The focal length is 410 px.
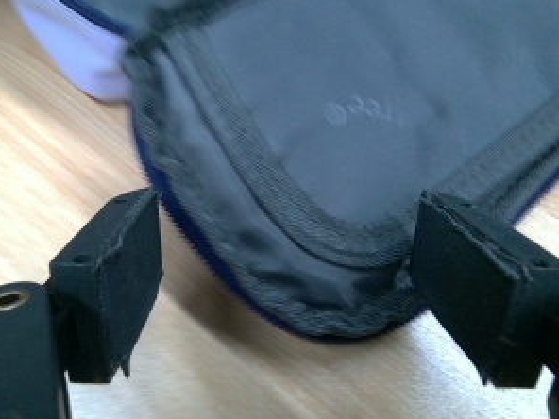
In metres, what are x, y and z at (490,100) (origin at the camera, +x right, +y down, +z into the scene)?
(0.062, -0.032, 0.125)

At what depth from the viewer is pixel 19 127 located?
14.4 centimetres

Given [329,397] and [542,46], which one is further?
[542,46]

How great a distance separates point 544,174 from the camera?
133mm

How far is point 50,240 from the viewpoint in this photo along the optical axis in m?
0.122

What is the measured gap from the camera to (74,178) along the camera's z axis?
0.438ft

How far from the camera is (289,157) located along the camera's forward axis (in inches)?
4.21

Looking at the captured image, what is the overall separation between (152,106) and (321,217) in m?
0.057

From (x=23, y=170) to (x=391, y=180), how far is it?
0.392 ft

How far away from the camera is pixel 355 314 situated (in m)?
0.104

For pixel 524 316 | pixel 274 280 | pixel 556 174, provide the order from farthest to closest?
1. pixel 556 174
2. pixel 274 280
3. pixel 524 316

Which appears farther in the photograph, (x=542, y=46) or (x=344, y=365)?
(x=542, y=46)

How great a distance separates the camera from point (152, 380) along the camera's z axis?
103 millimetres

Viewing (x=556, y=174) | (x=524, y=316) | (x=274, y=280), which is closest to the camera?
(x=524, y=316)

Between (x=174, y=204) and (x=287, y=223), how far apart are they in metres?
0.029

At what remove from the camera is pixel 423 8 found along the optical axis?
145mm

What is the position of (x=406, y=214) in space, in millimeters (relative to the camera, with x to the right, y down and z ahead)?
(31, 1, 103)

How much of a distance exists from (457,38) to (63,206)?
0.142 metres

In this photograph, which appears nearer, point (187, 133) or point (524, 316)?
point (524, 316)

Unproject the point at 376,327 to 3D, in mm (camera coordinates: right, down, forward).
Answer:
(25, 30, 107)

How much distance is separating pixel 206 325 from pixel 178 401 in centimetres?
2.0

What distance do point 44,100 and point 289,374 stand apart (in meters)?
0.133

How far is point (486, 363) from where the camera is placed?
7.2 centimetres
